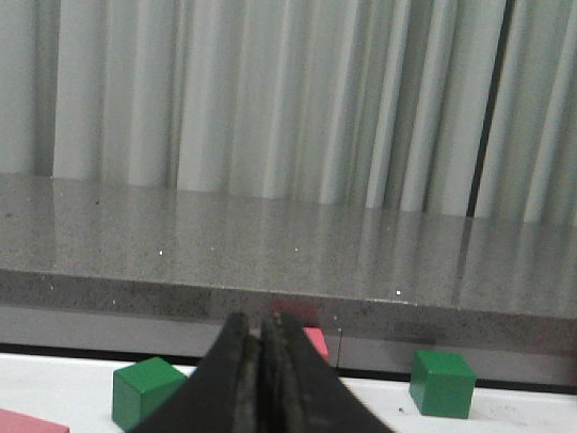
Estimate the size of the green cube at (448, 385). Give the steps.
Actual span ≈ 6.2 cm
Opposite edges: (410, 380), (473, 389)
Span in the image = sqrt((473 - 410)^2 + (389 - 380)^2) = 64 px
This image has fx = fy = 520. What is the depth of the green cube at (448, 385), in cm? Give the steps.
Distance = focal length * actual span / span in the image = 520 * 6.2 / 64 = 50.4 cm
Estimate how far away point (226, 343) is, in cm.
10.4
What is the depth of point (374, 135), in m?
1.181
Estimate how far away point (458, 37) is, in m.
1.147
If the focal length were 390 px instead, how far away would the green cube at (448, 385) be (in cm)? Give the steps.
Distance = focal length * actual span / span in the image = 390 * 6.2 / 64 = 37.8 cm
